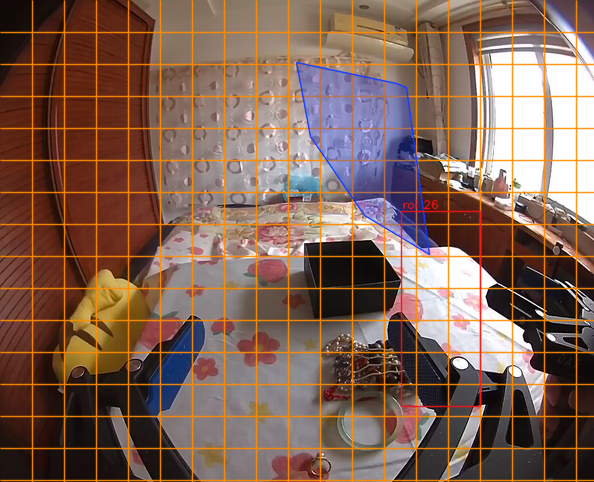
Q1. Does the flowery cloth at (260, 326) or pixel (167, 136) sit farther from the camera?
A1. Pixel (167, 136).

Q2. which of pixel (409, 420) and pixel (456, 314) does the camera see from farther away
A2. Pixel (456, 314).

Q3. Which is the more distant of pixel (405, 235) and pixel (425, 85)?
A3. Pixel (425, 85).

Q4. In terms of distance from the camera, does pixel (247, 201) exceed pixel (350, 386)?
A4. Yes.

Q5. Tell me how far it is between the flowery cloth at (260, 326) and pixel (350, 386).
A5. Approximately 14.8 centimeters.

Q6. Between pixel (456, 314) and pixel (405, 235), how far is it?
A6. Approximately 96.3 centimeters.

